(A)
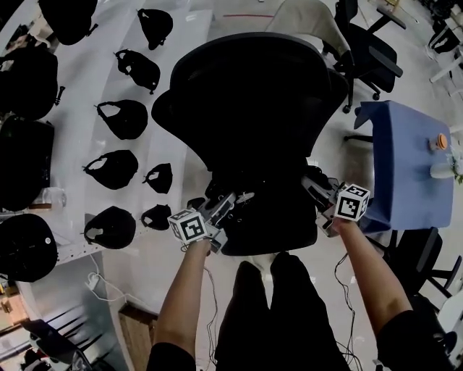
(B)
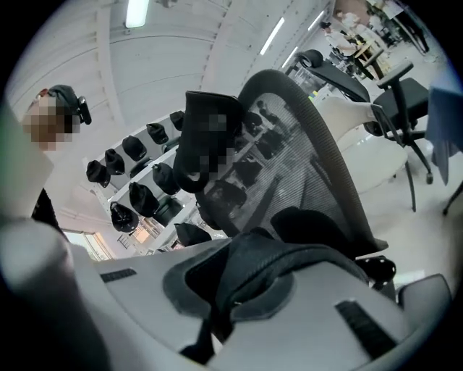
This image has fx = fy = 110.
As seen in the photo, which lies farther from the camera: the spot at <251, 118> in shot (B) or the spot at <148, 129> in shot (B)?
spot at <148, 129> in shot (B)
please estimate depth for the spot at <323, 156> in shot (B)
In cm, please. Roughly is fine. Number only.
15
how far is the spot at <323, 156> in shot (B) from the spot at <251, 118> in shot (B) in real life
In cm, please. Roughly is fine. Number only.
16
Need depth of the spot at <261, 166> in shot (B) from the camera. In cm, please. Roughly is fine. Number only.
25
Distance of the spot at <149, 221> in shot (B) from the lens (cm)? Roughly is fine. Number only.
61
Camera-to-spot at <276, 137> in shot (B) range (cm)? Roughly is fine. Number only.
20
